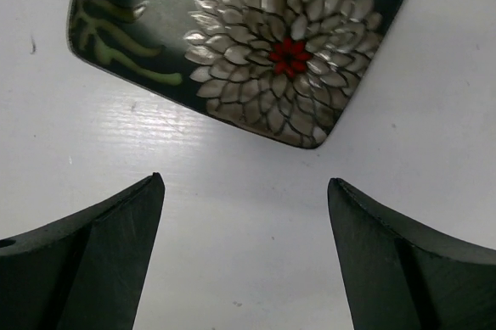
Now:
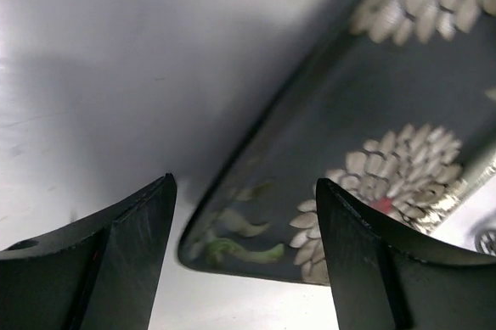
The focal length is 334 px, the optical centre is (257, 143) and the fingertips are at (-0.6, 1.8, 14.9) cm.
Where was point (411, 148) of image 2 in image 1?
out of view
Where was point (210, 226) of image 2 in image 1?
[96, 32]
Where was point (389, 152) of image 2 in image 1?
out of view
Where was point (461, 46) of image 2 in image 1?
out of view
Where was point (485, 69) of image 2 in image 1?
out of view
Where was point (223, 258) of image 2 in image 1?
[114, 63]
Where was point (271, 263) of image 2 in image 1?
[168, 85]
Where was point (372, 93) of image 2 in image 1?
out of view
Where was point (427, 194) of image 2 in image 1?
[348, 37]
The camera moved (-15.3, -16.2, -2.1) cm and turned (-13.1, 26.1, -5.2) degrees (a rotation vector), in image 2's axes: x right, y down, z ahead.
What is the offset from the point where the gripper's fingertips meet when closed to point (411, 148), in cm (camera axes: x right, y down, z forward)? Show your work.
Match in image 1: out of view, so can't triangulate
Depth by eye ≈ 20.1 cm
Right of the camera = (x - centre x) · depth / focal length = (411 - 257) · 20.1 / 334 = 9.3 cm
Down from the camera = (y - centre y) · depth / focal length = (148 - 143) · 20.1 / 334 = 0.3 cm
From the fingertips = (right, down, depth) - fingertips = (9.3, 0.3, 20.1) - (-0.6, 1.8, 14.9) = (9.9, -1.5, 5.2) cm
Between the fingers? no
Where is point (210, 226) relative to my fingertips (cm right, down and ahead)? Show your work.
Match in image 1: (96, 32)
Lens distortion: small
With the camera's turn undone = (96, 32) rotated by (13.1, -26.1, 5.2) degrees = (-200, -183)
Parallax in x = -200 - 210 = -410 px
Pixels from centre = -200 - 257 = -457 px
Depth = (focal length · move right - pixels from centre · move ahead) / parallax = (334 · (-15.3) - (-457) · (-2.1)) / (-410) = (-5110.2 - 959.7) / (-410) = -6069.9 / (-410) = 14.8 cm
Right of the camera = (x - centre x) · depth / focal length = (210 - 257) · 14.8 / 334 = -2.1 cm
Down from the camera = (y - centre y) · depth / focal length = (226 - 143) · 14.8 / 334 = 3.7 cm
From the fingertips = (right, down, depth) - fingertips = (-2.1, 3.7, 14.8) - (-0.6, 1.8, 14.9) = (-1.5, 1.9, -0.1) cm
Between the fingers? maybe
